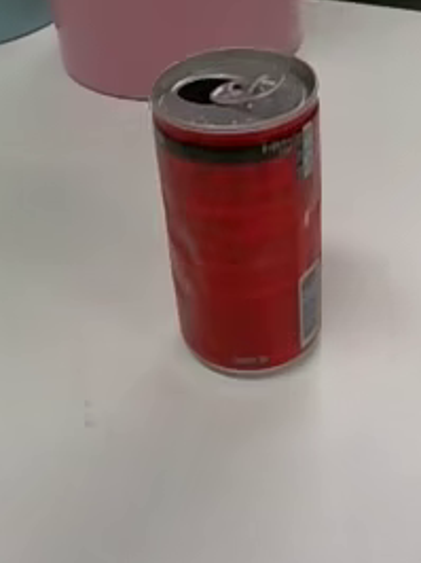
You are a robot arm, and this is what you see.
the can at (x=240, y=210) z distance from camera: 25.0 centimeters
the spot at (x=210, y=60) observed depth: 26.9 centimeters
nearer the camera, the spot at (x=20, y=485) or the spot at (x=343, y=172): the spot at (x=20, y=485)
